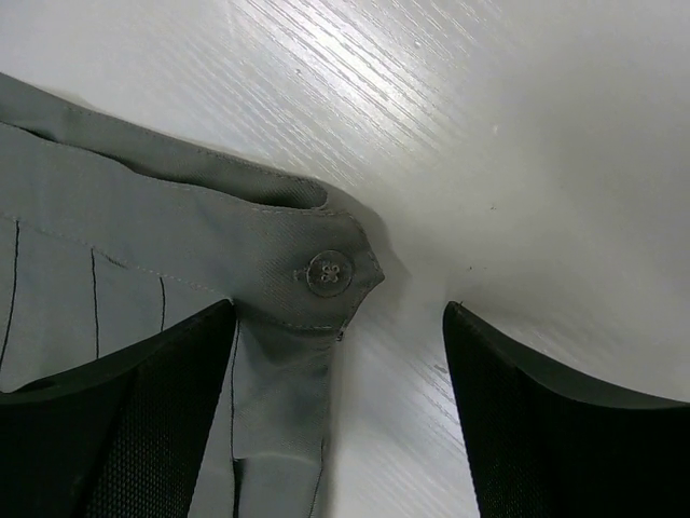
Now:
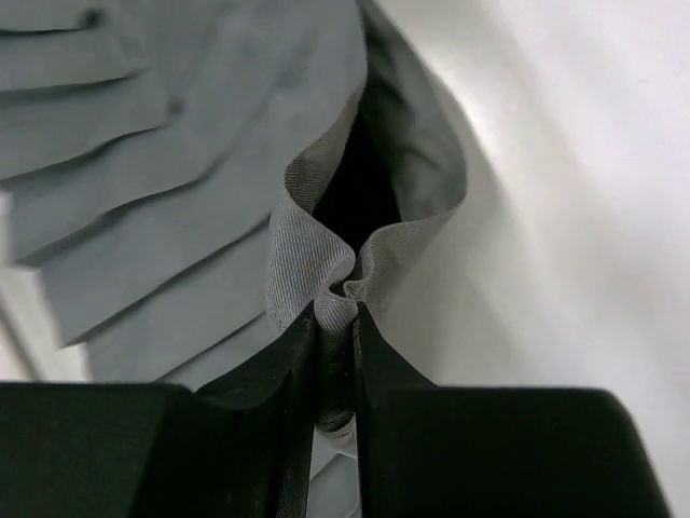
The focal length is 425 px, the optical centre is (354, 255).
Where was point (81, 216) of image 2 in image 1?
out of view
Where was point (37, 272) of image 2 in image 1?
out of view
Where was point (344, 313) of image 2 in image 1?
moved
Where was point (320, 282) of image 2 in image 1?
moved
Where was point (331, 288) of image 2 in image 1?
moved
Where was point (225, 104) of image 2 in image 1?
out of view
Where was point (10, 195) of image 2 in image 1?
out of view
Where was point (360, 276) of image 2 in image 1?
moved
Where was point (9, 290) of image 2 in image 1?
out of view
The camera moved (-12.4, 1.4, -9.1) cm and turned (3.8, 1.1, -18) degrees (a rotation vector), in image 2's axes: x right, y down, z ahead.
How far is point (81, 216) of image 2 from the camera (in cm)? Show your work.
In image 1: out of view, so can't triangulate
Depth by eye ≈ 34.9 cm
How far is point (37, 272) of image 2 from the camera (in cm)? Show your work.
In image 1: out of view, so can't triangulate
Depth by eye ≈ 37.8 cm
